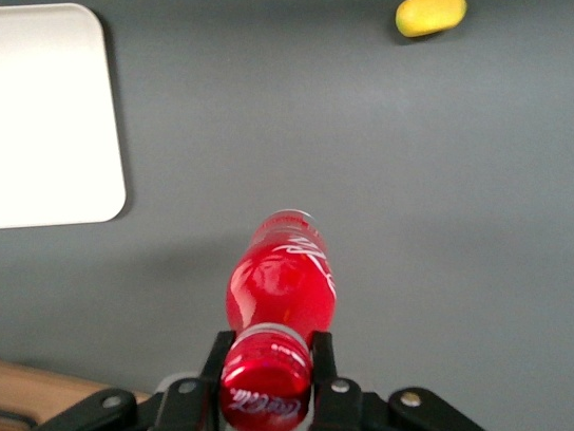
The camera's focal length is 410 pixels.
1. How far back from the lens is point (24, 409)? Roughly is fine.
The camera is 509 mm from point (24, 409).
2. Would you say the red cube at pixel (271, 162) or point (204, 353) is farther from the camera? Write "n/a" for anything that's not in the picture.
n/a
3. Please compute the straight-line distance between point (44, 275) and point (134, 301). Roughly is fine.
Somewhere around 123 mm.
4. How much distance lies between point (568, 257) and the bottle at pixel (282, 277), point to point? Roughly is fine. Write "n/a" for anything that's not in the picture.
That's roughly 577 mm.
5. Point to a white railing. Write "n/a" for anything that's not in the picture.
n/a
